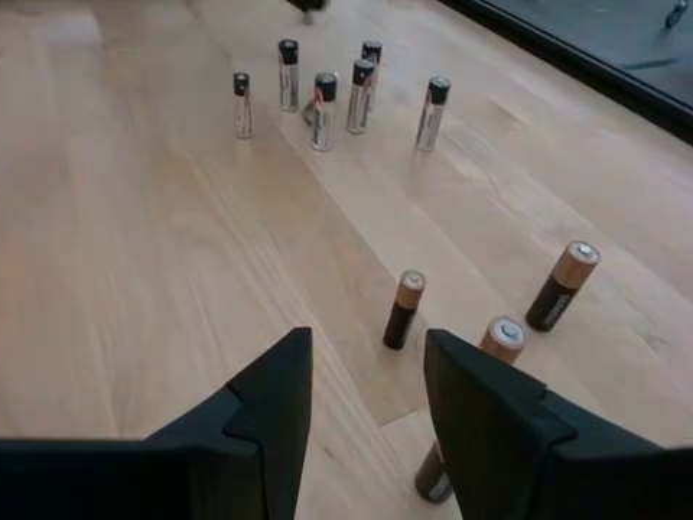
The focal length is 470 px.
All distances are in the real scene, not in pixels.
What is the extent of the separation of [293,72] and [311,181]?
9.3 cm

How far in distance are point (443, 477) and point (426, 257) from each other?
12.4 cm

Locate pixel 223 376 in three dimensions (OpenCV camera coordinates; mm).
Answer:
(-50, 47, 189)

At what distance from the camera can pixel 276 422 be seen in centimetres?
6.5

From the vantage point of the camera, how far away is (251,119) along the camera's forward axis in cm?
33.1

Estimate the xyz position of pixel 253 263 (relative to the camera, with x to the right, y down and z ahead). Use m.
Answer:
(-0.047, 0.002, 0.235)

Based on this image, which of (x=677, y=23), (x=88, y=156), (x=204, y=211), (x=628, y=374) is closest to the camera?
(x=628, y=374)

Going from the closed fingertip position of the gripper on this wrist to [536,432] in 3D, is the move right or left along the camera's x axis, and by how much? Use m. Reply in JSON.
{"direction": "right", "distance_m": 0.019}

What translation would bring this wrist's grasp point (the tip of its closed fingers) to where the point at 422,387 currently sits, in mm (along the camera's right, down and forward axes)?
(25, 33, 87)

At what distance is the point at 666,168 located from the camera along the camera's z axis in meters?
0.343

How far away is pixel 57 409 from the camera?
0.563ft

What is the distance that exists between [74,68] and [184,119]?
119 mm

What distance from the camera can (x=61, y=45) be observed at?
38.5 cm

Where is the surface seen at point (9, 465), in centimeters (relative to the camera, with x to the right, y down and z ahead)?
(-2.6, 1.6, 3.5)

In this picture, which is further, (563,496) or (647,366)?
(647,366)

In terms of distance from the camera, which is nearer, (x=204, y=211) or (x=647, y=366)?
(x=647, y=366)

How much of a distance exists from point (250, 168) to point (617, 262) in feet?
0.719

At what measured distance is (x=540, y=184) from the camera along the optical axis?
0.312m

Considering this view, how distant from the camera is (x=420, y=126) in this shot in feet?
1.045

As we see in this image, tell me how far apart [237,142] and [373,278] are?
14.3 cm

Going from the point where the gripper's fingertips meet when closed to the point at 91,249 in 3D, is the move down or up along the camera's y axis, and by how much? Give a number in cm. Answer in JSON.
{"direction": "up", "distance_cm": 2.5}

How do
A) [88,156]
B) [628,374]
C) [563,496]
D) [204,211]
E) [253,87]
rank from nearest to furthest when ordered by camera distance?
[563,496] → [628,374] → [204,211] → [88,156] → [253,87]

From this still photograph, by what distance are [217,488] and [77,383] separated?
0.555 ft

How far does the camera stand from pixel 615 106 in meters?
0.406

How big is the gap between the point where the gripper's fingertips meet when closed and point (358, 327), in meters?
0.105

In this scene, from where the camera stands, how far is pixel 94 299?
0.684 feet

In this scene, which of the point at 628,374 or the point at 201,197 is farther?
the point at 201,197
